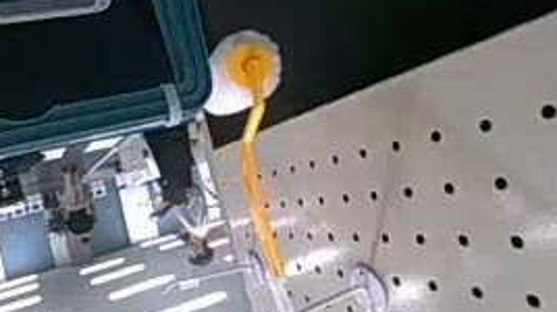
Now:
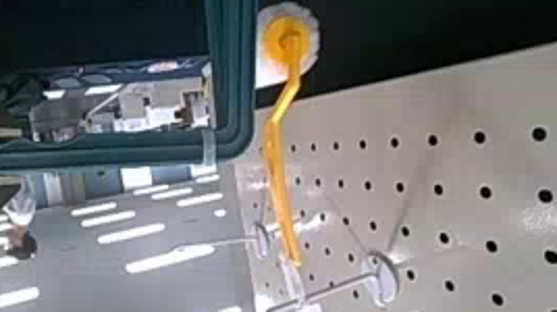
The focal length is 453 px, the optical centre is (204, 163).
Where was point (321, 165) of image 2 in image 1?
[301, 185]
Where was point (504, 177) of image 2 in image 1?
[462, 171]
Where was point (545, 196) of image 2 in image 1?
[500, 183]
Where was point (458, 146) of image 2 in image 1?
[418, 148]
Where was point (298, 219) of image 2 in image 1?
[287, 241]
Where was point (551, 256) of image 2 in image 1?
[516, 241]
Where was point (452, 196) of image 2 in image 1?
[420, 197]
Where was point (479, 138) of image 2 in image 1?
[435, 137]
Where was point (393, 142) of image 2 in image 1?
[362, 153]
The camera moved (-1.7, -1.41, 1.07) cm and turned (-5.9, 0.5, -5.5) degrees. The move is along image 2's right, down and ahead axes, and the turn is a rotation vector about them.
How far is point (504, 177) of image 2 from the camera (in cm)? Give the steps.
In image 1: (462, 171)
Lens distortion: small
With the camera's turn undone = (462, 171) rotated by (5.9, -0.5, 5.5) degrees = (457, 149)
Shift in x = 457 - 504 = -47 px
Pixels from centre = 457 - 204 = 253 px
Depth = (focal length * move right - pixels from centre * move ahead) / shift = (453 * (-1.7) - 253 * 1.07) / (-47) = (-770.1 - 270.71) / (-47) = -1040.81 / (-47) = 22.1 cm
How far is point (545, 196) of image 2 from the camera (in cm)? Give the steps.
In image 1: (500, 183)
Lens distortion: small
With the camera's turn undone = (500, 183) rotated by (5.9, -0.5, 5.5) degrees = (493, 164)
Shift in x = 493 - 545 = -52 px
Pixels from centre = 493 - 204 = 289 px
Depth = (focal length * move right - pixels from centre * move ahead) / shift = (453 * (-1.7) - 289 * 1.07) / (-52) = (-770.1 - 309.23) / (-52) = -1079.33 / (-52) = 20.8 cm
